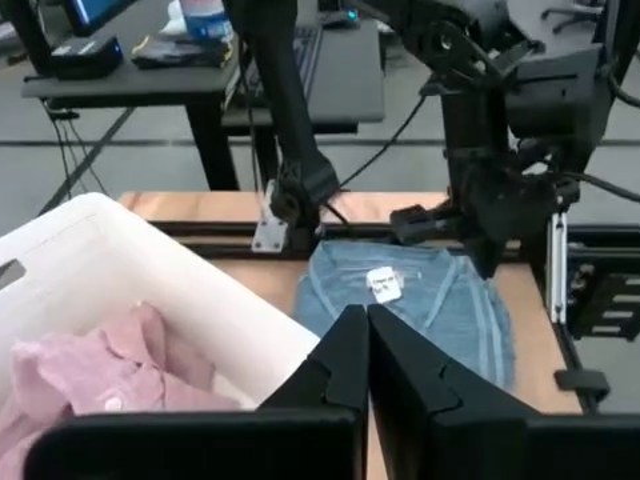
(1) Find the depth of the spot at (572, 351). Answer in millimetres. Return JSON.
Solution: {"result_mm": 569}
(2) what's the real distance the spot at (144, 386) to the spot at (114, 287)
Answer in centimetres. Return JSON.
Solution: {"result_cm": 23.7}
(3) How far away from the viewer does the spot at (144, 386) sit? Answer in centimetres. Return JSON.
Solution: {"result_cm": 38.6}
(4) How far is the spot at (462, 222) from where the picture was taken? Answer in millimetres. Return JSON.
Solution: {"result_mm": 427}
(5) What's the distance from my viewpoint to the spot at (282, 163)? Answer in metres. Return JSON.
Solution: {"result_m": 0.625}
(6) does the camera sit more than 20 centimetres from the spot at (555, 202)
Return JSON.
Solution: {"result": true}
